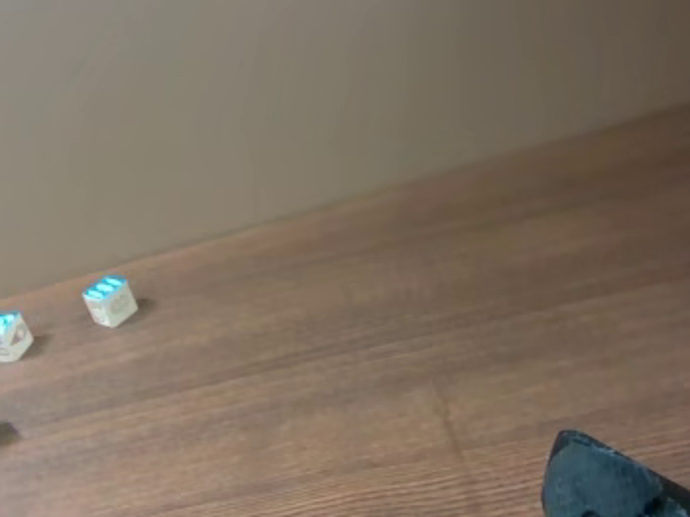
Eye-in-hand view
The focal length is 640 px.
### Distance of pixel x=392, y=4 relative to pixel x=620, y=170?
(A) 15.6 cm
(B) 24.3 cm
B

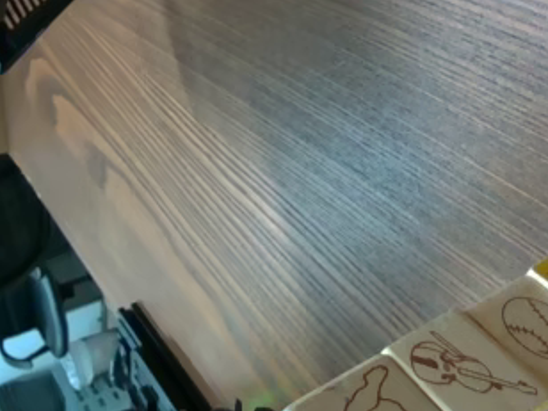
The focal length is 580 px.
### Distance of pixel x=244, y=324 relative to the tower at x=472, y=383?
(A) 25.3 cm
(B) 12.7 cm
A

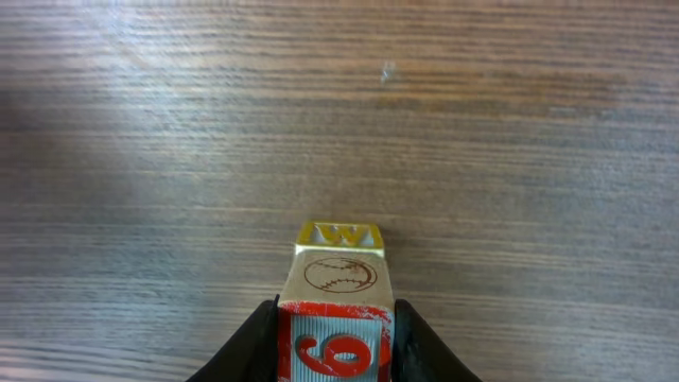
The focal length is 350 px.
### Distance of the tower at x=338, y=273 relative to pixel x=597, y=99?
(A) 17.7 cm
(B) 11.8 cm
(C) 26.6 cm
B

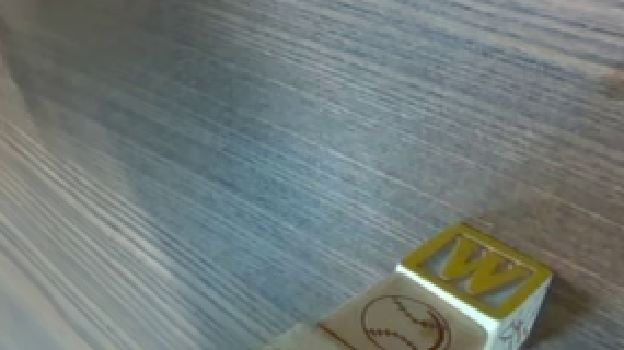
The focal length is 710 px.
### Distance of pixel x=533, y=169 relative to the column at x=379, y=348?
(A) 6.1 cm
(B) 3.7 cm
A

